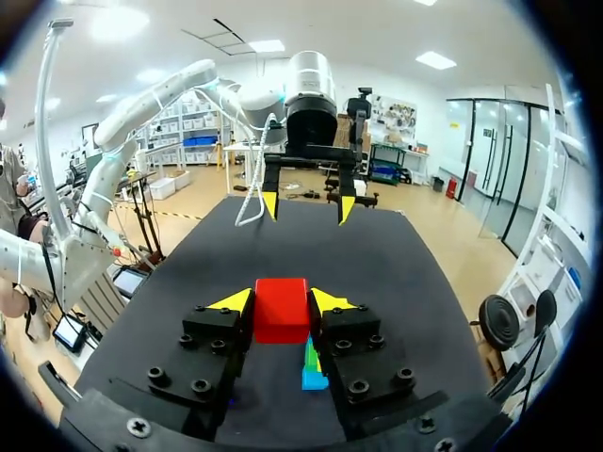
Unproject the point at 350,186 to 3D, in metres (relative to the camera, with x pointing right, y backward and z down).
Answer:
(0.085, -0.264, -0.044)

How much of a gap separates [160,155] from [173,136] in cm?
80.4

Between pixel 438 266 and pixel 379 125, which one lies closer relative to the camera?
pixel 438 266

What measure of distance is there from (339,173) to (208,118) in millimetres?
4624

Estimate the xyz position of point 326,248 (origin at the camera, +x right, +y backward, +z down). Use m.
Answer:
(0.092, -0.475, 0.071)

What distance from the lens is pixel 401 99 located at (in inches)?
131.20

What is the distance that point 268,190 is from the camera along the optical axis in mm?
266

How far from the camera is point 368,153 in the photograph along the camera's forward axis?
3533mm

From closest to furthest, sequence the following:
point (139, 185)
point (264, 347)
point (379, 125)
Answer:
point (264, 347), point (139, 185), point (379, 125)

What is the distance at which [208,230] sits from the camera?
1.711ft

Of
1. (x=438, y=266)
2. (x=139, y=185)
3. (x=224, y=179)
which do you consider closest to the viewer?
(x=438, y=266)

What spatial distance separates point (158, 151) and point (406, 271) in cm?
336.2

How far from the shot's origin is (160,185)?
2.57 metres

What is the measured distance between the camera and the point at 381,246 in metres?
0.48

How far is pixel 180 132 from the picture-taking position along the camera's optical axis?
159.60 inches

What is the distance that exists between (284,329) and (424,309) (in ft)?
1.18

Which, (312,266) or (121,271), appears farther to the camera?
(121,271)

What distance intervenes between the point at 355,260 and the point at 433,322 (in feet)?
0.77

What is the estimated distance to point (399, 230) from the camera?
0.56 metres

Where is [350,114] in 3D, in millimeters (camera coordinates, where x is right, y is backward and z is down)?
(778, -2196, -1327)

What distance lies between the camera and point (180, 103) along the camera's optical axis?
3.73m

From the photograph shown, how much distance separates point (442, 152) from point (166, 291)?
18.052 ft

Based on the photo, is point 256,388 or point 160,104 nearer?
point 256,388
